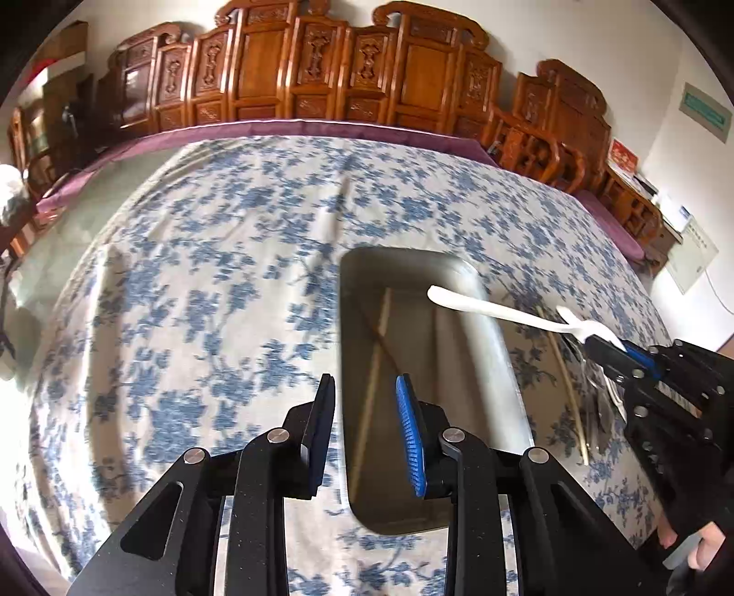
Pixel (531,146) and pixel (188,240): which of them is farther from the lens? pixel (531,146)
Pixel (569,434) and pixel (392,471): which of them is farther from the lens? pixel (569,434)
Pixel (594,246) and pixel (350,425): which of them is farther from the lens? pixel (594,246)
